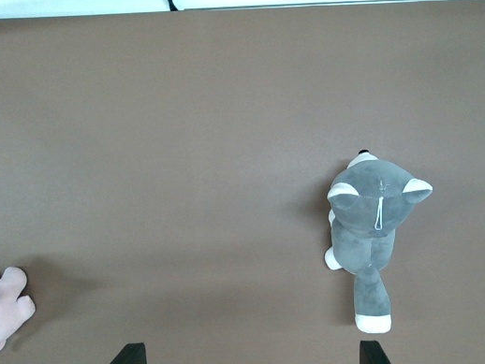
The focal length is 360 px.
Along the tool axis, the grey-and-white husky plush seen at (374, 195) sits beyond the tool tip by 0.324 m.
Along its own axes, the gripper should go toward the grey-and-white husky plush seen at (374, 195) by 0.142 m right and 0.050 m up.
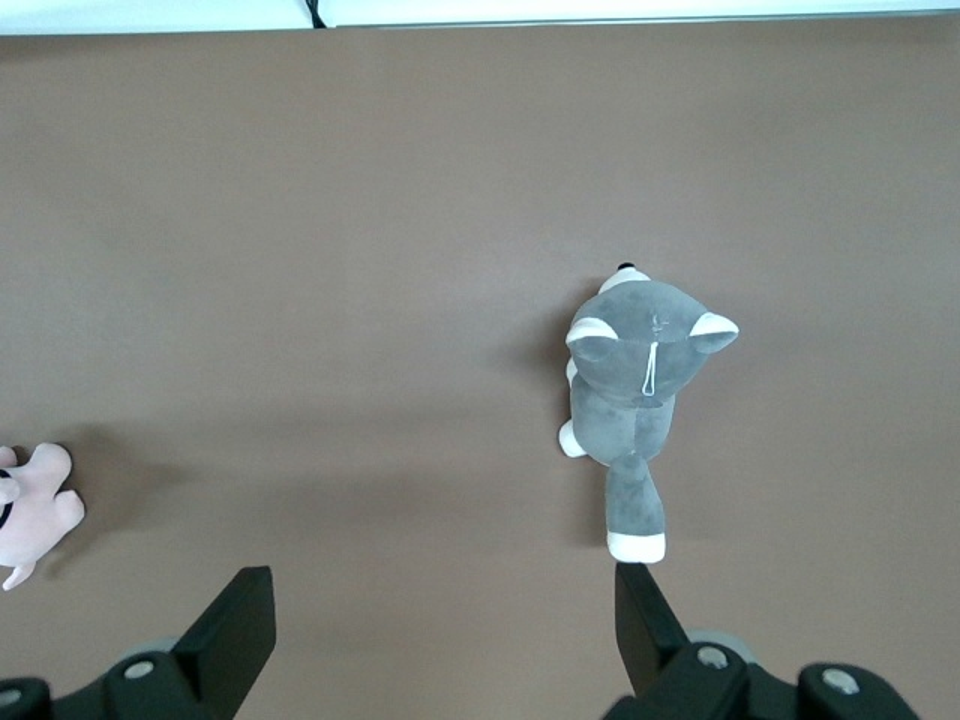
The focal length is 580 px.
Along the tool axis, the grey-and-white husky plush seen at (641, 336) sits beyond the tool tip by 0.312 m.
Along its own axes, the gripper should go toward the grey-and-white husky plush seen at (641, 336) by 0.141 m right and 0.045 m up.
